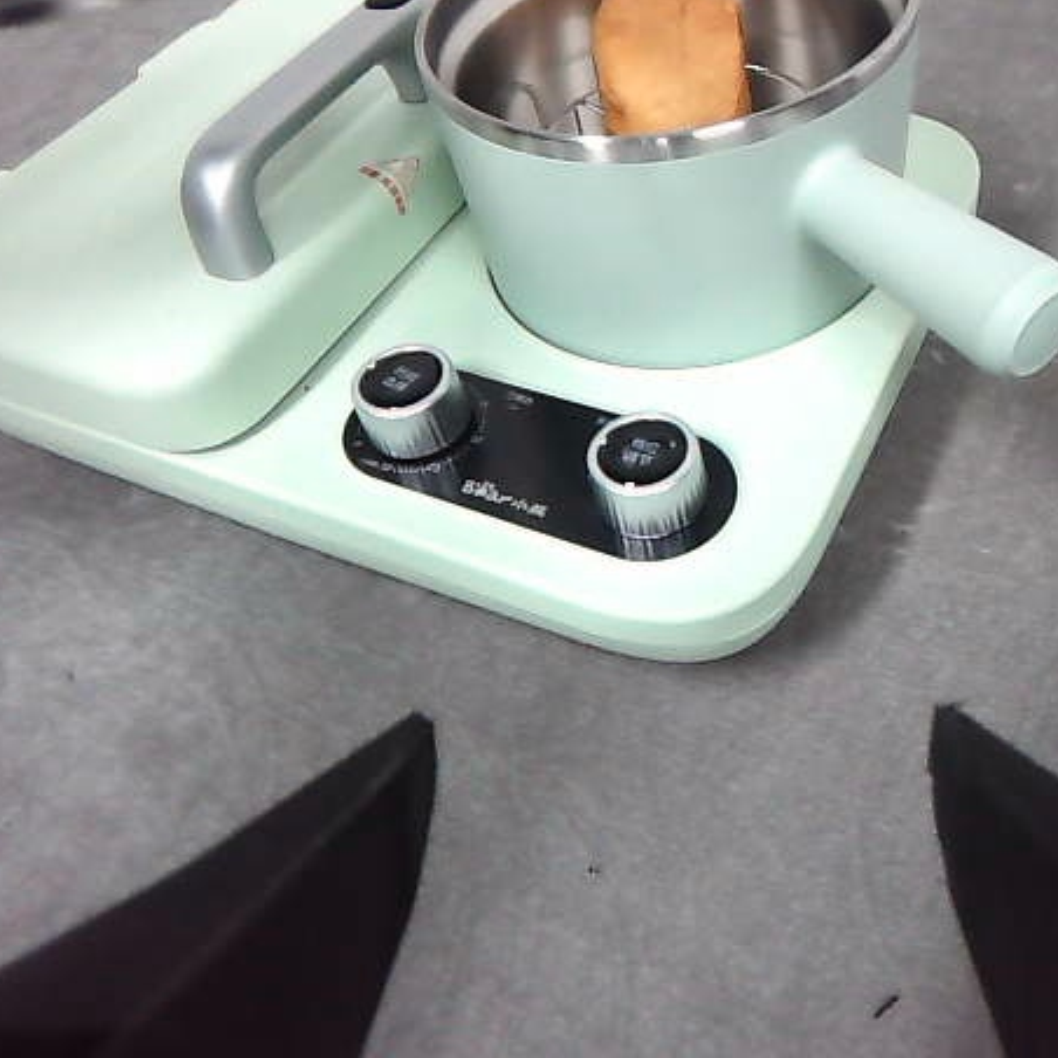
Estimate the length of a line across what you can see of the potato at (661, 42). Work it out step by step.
True span ≈ 4.9 cm
Edges: (592, 53), (743, 31)
Span in pixels = sqrt((743 - 592)^2 + (53 - 31)^2) = 153 px
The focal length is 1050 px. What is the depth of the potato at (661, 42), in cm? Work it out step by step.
Distance from the camera = focal length * true span / span in pixels = 1050 * 4.9 / 153 = 33.6 cm
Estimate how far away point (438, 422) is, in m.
0.330
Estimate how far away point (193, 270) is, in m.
0.358
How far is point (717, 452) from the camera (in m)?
0.324
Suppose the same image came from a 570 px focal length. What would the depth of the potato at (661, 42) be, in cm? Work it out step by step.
Distance from the camera = focal length * true span / span in pixels = 570 * 4.9 / 153 = 18.3 cm
